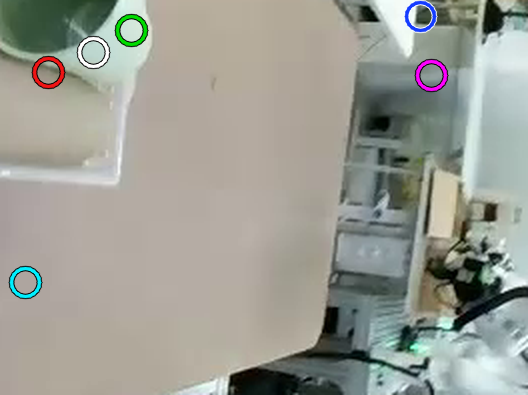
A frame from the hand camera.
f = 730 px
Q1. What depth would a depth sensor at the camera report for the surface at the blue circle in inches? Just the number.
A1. 155.7

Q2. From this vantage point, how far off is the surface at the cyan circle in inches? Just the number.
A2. 21.5

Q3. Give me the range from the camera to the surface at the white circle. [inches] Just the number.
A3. 16.2

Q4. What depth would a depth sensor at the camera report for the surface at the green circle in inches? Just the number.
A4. 16.7

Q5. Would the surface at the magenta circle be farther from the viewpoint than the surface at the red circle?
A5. Yes

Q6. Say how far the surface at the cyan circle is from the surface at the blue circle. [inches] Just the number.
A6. 147.0

